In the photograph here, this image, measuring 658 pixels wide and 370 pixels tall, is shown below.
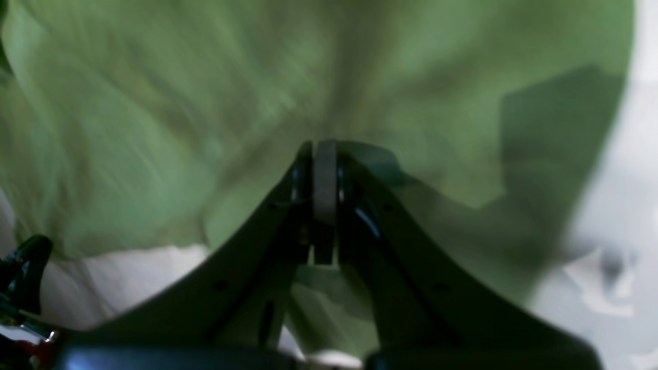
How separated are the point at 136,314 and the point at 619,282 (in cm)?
12.9

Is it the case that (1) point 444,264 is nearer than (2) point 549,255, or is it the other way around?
(1) point 444,264

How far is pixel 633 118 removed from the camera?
0.07m

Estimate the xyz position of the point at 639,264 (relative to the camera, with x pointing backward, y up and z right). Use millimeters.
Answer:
(-82, -24, 92)

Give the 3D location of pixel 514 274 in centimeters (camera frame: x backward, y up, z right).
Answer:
(-10.0, -3.2, 6.6)

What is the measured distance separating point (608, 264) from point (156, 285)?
0.976 feet

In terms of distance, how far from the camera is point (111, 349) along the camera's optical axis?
38 millimetres

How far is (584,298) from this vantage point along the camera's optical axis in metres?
0.09

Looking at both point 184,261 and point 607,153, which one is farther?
point 184,261

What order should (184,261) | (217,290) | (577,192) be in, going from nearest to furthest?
(217,290) < (577,192) < (184,261)

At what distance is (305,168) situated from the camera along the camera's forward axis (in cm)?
9.9

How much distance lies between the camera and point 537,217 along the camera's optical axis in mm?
89

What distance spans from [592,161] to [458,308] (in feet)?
0.20

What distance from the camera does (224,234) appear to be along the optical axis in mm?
170

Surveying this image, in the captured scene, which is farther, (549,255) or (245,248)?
(549,255)

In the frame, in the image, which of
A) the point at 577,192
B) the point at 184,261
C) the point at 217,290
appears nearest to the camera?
the point at 217,290

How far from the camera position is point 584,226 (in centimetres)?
8.4

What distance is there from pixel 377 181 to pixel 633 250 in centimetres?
7.7

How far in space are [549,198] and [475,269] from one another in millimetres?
36

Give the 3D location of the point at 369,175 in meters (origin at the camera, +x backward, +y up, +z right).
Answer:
(-0.099, 0.003, 0.014)

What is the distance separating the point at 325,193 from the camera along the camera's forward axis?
9.2 cm

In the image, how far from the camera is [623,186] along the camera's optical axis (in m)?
0.08
